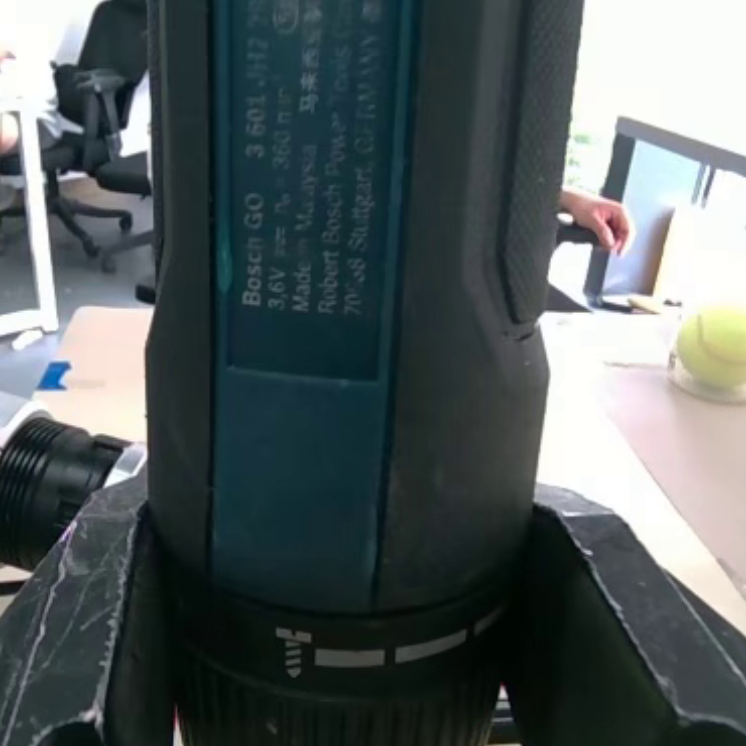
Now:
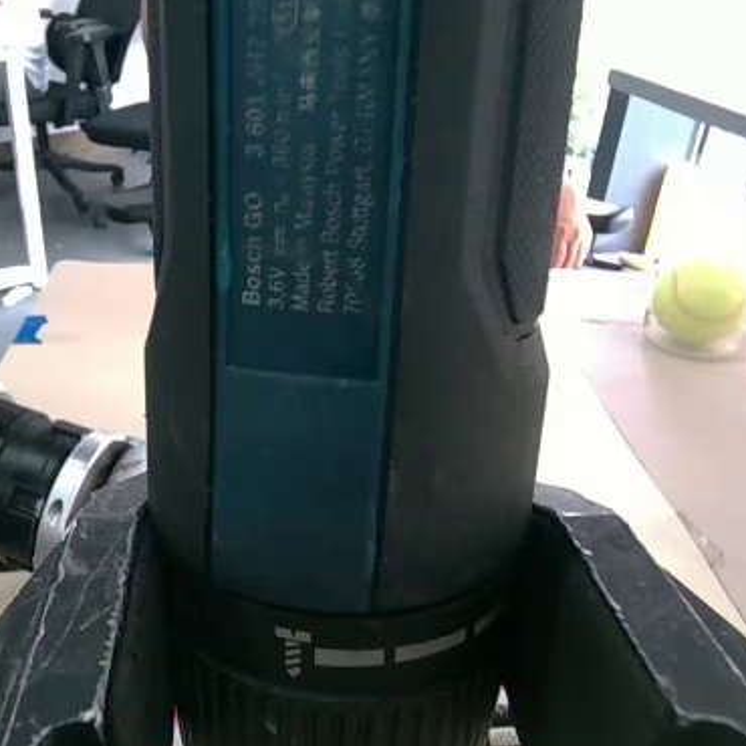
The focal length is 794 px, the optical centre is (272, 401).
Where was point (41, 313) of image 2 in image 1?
[63, 359]
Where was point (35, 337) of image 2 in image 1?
[59, 383]
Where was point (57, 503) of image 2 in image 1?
hidden
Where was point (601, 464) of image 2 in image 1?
[635, 510]
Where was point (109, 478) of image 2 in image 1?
hidden
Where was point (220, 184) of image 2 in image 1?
on the gripper
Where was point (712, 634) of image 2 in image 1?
on the gripper
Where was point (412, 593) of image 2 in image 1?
on the gripper
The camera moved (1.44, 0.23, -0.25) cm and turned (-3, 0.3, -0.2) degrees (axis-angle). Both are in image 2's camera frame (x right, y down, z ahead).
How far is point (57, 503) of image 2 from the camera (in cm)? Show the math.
Match in image 1: hidden, so can't triangulate
Depth by eye ≈ 26.5 cm
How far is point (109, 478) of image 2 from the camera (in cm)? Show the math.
Match in image 1: hidden, so can't triangulate
Depth by eye ≈ 27.6 cm
